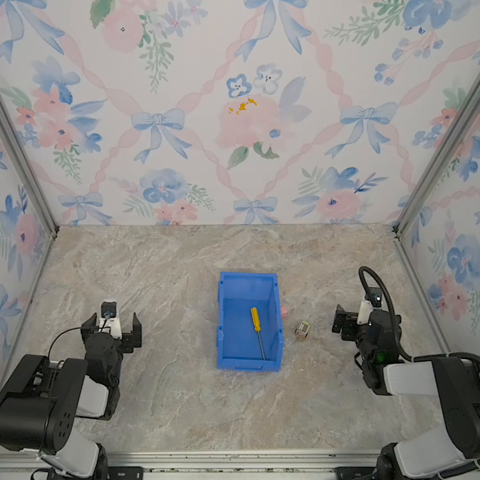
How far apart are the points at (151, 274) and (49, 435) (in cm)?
68.1
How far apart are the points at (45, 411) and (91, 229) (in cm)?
84.2
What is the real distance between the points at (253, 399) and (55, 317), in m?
0.58
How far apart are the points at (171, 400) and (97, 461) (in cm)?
24.8
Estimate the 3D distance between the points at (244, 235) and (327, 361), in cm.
47.7
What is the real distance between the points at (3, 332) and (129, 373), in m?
0.37
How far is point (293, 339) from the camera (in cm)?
97.2
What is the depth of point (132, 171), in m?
1.10
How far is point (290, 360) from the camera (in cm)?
93.3
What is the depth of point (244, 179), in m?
1.12
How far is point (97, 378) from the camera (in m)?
0.73
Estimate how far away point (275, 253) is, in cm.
115.8
